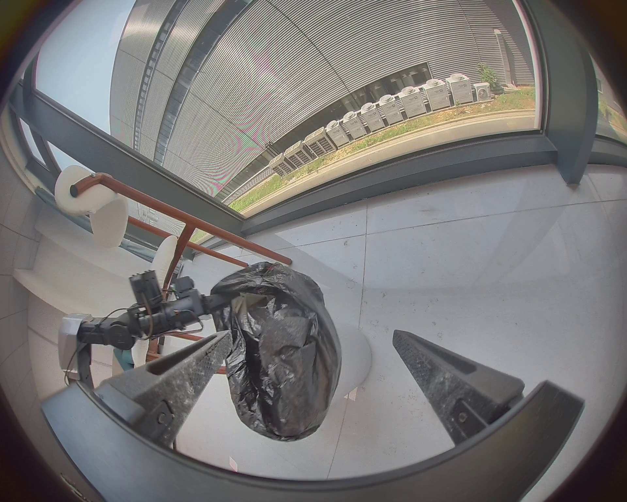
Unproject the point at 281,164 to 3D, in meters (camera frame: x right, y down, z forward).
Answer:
(-0.120, -0.332, 0.599)

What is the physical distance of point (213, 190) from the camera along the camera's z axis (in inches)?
31.37

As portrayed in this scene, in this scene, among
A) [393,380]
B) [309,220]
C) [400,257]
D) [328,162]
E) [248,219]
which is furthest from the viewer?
[248,219]

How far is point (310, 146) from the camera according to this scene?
1.649 ft

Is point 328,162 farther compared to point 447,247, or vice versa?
point 328,162

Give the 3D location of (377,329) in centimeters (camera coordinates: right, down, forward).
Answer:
(15.8, 19.1, 38.0)

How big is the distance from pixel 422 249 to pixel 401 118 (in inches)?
13.95

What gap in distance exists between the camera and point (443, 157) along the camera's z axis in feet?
1.191

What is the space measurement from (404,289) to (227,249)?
1184 millimetres

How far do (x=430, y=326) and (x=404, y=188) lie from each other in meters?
0.393

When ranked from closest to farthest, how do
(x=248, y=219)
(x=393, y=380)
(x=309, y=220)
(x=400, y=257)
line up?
(x=393, y=380) → (x=400, y=257) → (x=309, y=220) → (x=248, y=219)

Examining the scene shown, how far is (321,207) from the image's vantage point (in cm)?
65.1

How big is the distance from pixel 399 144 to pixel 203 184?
2.948 feet

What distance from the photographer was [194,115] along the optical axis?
0.405m

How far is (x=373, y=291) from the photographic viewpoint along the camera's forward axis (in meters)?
0.425

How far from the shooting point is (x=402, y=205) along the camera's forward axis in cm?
46.0

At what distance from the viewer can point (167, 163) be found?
2.051ft

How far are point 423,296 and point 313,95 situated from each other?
1.862 feet

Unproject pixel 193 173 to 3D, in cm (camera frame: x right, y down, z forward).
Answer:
(-59.3, -39.0, 69.0)

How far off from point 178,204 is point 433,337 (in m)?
1.150

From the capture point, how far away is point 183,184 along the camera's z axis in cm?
73.6

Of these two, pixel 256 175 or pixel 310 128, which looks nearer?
pixel 310 128

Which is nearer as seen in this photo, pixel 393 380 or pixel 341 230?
pixel 393 380
